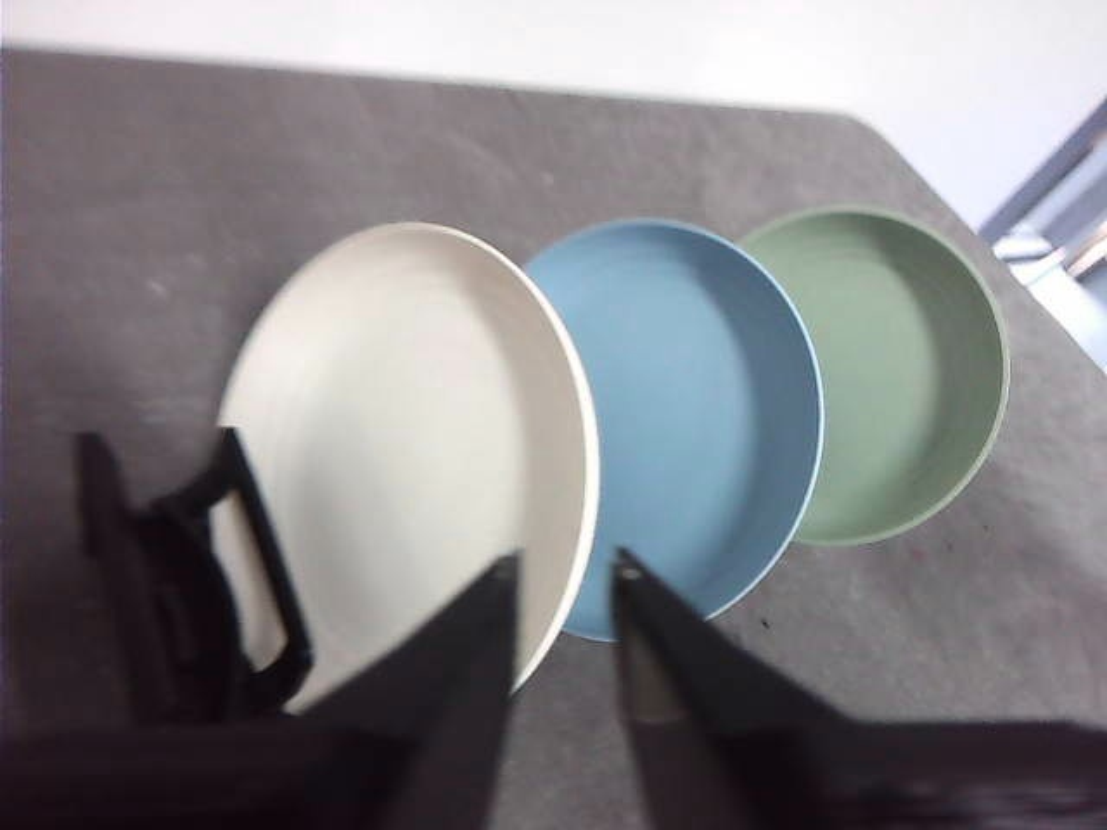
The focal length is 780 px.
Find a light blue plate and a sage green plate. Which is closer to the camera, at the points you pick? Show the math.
Light blue plate: at (694, 346), depth: about 38.9 cm
Sage green plate: at (902, 319), depth: about 47.2 cm
Comparison: 38.9 < 47.2
Closer to the camera: light blue plate
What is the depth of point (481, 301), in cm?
29.8
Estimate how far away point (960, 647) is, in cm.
52.6
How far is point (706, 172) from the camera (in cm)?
79.8
